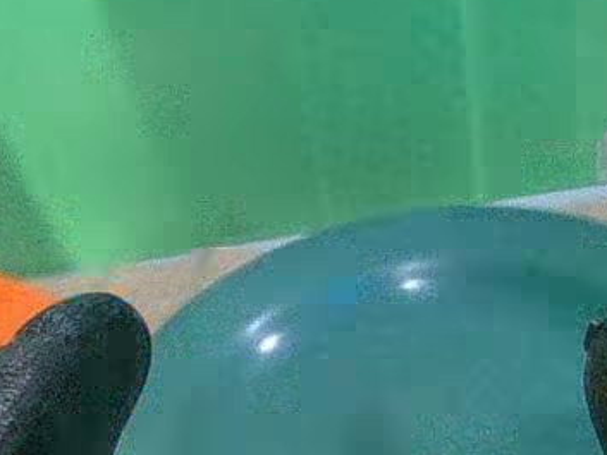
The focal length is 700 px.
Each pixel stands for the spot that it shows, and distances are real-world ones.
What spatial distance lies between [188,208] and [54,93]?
0.289 feet

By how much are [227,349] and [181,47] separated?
0.497 ft

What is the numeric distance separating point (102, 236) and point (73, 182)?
3.4 cm

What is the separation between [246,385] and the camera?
0.867 ft

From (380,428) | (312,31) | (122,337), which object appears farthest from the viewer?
(312,31)

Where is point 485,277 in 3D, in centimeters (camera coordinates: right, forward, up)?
(7.6, 29.0, -2.1)

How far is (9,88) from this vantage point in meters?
0.352

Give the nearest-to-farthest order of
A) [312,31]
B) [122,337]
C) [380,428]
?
[122,337] → [380,428] → [312,31]

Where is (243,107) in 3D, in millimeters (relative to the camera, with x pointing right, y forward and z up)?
(-30, 350, 59)

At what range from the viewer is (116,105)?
0.353 metres

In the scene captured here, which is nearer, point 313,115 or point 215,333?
point 215,333

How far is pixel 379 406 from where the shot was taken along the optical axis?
25.5 cm

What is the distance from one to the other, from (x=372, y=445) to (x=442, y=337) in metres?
0.058

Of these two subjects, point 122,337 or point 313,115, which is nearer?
point 122,337

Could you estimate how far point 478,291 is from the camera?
0.945 ft

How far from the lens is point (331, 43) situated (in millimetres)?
332

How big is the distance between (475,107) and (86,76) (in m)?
0.190

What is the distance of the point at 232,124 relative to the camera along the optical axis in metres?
0.354

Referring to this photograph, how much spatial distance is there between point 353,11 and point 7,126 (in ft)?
0.605

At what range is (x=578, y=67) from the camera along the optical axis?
1.089 feet

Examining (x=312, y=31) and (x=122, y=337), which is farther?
(x=312, y=31)

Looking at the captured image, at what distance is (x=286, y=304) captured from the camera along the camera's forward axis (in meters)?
0.290

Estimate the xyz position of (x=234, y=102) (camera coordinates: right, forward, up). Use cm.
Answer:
(-3.4, 34.9, 6.1)
